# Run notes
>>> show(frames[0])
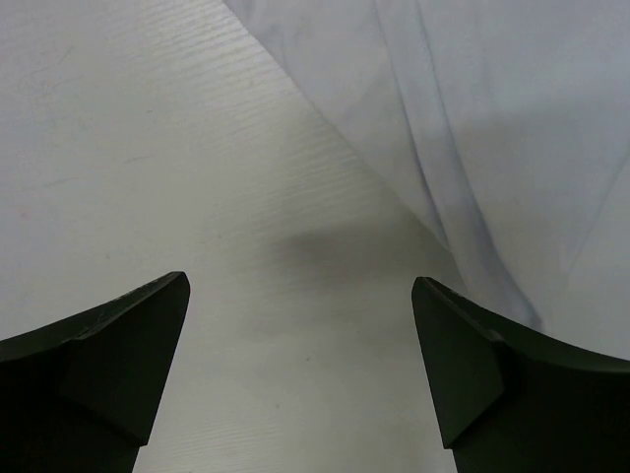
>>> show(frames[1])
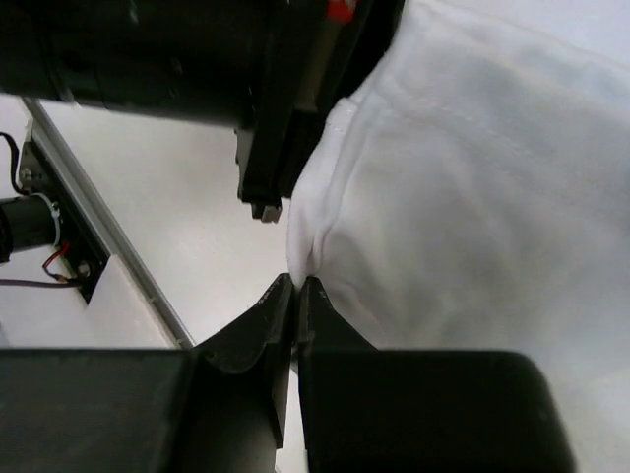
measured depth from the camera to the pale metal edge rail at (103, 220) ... 42.6 centimetres
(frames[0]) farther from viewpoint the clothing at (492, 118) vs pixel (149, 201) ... pixel (149, 201)
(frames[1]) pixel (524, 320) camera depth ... 19.4 centimetres
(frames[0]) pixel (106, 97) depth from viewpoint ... 20.6 centimetres
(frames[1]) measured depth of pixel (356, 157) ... 20.7 centimetres
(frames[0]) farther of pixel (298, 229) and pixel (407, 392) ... pixel (407, 392)
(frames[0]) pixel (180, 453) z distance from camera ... 30.7 centimetres
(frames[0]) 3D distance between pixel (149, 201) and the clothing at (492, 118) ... 19.1 centimetres
